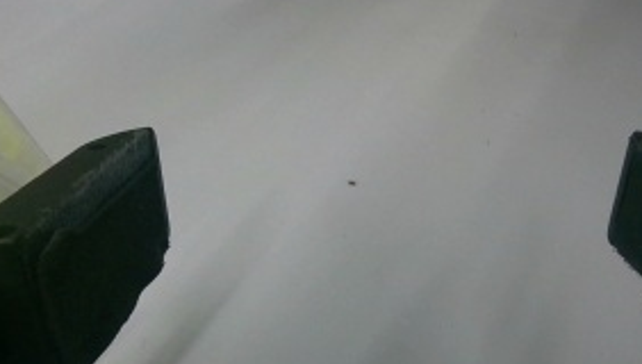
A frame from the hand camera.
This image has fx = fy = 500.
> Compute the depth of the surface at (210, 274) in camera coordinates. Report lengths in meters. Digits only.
0.165
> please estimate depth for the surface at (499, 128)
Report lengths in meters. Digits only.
0.188
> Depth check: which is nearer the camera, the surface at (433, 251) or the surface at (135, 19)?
surface at (433, 251)
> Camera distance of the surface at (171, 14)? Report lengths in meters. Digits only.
0.281
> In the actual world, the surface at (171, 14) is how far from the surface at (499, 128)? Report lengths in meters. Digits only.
0.194
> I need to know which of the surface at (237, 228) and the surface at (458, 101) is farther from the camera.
surface at (458, 101)
